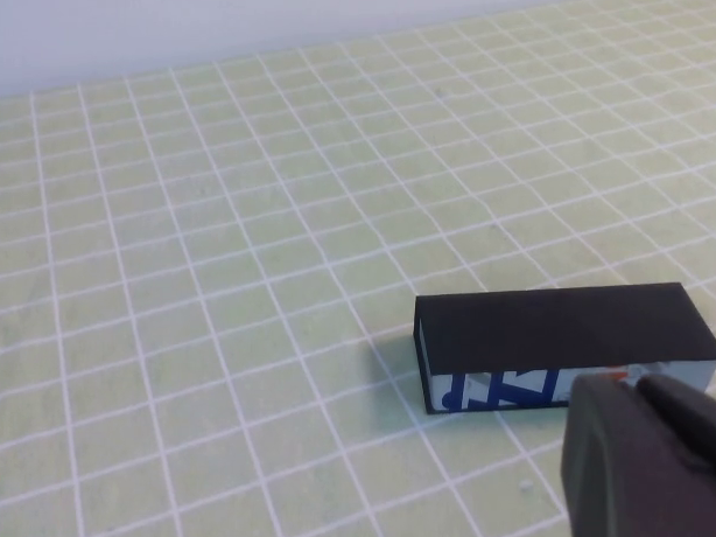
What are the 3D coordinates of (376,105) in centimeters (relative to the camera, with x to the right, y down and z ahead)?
(1.9, -16.9, 73.4)

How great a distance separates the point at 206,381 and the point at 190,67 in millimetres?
473

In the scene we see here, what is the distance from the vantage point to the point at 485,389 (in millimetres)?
415

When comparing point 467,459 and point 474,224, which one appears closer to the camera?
point 467,459

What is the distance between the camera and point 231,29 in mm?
797

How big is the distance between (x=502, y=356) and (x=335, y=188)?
0.863 feet

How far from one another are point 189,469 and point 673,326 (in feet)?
0.98

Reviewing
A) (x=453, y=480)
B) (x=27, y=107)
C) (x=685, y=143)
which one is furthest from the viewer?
(x=27, y=107)

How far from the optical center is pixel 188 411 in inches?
17.19

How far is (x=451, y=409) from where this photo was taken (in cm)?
42.7

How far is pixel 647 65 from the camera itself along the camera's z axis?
2.538 feet

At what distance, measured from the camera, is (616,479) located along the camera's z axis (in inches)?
3.04

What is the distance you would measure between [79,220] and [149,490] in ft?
0.92

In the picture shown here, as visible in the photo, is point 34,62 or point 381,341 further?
point 34,62

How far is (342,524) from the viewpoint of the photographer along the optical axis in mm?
377

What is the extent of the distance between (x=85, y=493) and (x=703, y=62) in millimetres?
741

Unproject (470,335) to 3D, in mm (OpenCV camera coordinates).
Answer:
(68, 40, 423)

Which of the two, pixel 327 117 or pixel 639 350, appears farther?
pixel 327 117

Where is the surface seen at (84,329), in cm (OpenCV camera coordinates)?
(-19.1, 4.3, 49.3)

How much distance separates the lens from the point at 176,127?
2.309 feet

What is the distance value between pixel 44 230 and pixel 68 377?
172mm

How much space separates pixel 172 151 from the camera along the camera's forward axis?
2.203ft

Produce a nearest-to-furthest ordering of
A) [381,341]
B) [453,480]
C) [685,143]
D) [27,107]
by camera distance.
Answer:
[453,480] < [381,341] < [685,143] < [27,107]
